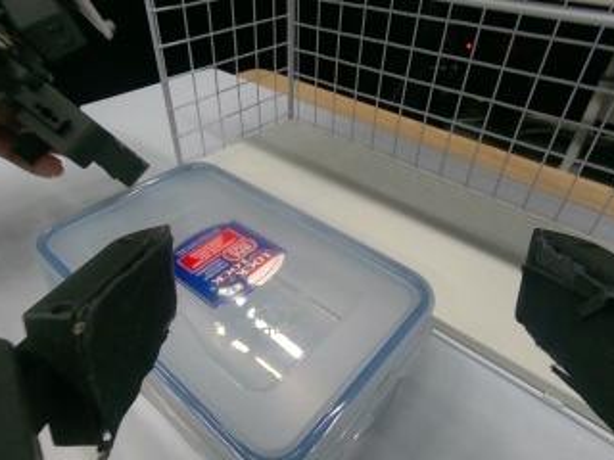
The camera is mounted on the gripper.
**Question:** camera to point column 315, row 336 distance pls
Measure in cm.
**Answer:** Close to 17.9 centimetres.

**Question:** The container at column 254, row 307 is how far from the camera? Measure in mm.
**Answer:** I'd say 189 millimetres.

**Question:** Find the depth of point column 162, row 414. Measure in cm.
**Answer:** 21.6 centimetres or so.

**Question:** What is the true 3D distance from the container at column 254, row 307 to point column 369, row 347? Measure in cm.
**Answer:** Around 5.4 centimetres, point to point.

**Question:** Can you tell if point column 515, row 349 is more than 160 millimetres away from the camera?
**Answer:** Yep.

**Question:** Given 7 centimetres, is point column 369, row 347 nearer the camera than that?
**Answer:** Nope.

